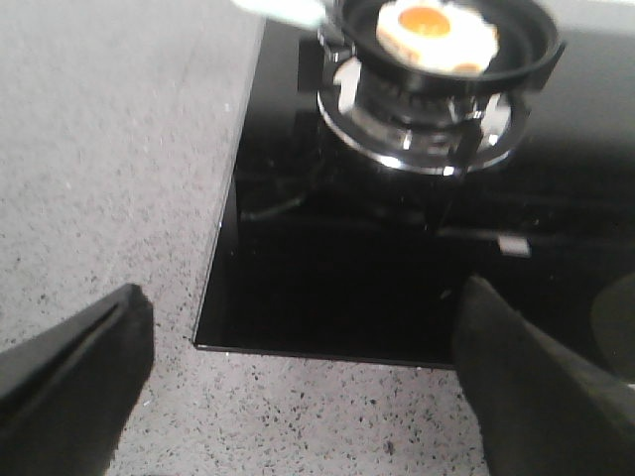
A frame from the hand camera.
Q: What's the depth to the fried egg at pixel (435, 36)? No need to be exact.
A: roughly 36 cm
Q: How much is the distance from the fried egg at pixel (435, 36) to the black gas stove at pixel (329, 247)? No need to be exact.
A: roughly 18 cm
